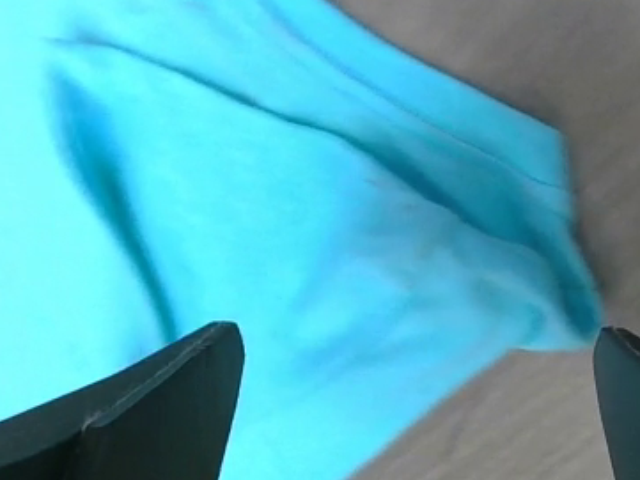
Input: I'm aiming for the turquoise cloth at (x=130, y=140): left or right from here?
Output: Left
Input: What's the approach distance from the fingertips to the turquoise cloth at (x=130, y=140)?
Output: 12.4 cm
